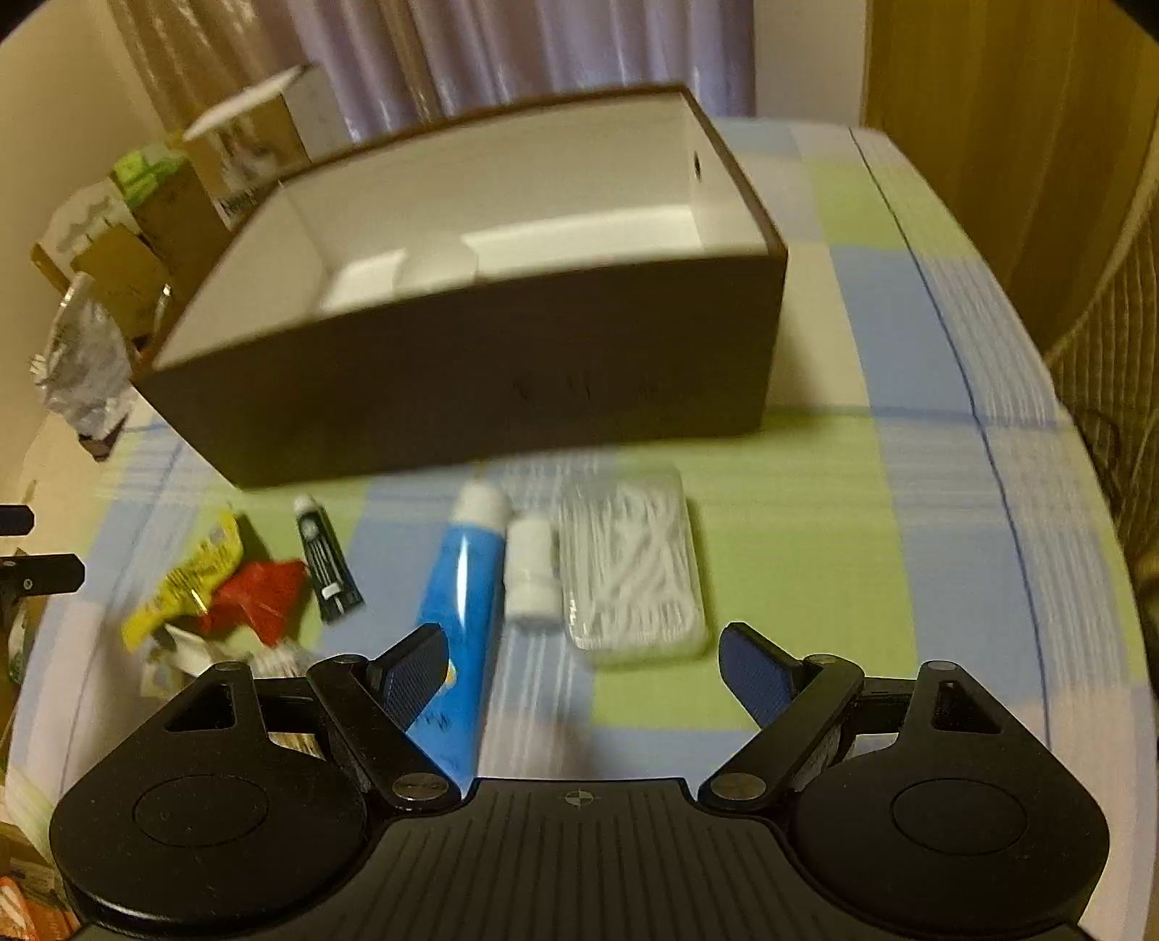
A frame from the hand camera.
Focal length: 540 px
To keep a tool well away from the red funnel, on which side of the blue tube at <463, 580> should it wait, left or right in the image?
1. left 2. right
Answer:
2. right
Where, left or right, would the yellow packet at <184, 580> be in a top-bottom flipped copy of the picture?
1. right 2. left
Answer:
2. left
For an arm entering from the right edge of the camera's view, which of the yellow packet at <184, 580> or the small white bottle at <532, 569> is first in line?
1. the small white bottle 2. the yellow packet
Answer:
1. the small white bottle
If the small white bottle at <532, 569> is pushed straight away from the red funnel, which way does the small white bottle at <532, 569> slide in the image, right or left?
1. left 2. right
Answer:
2. right
